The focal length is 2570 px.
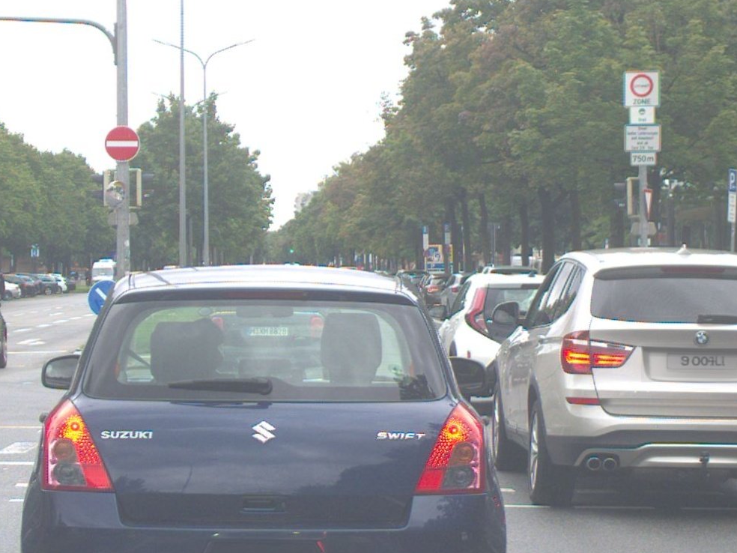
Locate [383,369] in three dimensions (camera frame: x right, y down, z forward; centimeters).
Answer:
(5, 31, 867)

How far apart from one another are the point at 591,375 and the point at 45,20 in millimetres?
28500

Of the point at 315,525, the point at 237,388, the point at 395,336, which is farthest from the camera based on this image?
the point at 395,336

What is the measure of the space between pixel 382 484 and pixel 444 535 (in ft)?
0.85

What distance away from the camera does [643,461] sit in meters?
15.3

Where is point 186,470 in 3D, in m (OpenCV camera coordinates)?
(-0.59, 0.62, 8.26)

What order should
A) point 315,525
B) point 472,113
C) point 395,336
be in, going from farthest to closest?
point 472,113, point 395,336, point 315,525

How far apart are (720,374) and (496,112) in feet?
170

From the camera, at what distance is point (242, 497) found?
8.23m

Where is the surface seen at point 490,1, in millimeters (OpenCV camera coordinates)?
(3686, -8265, 78005)

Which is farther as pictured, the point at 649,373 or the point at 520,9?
the point at 520,9

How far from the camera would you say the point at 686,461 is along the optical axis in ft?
50.3

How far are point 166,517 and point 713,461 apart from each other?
759 centimetres

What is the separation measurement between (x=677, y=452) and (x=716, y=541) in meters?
0.74

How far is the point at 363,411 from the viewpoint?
8.25 meters

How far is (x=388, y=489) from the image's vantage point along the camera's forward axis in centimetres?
828

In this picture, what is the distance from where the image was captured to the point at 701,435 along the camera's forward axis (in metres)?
15.3

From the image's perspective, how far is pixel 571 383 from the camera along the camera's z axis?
1571 cm

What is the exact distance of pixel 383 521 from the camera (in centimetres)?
826

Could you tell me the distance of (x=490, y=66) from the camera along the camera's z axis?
7702cm

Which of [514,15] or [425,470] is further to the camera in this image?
[514,15]

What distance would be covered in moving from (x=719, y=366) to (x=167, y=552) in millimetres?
7806

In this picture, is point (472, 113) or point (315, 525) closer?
point (315, 525)
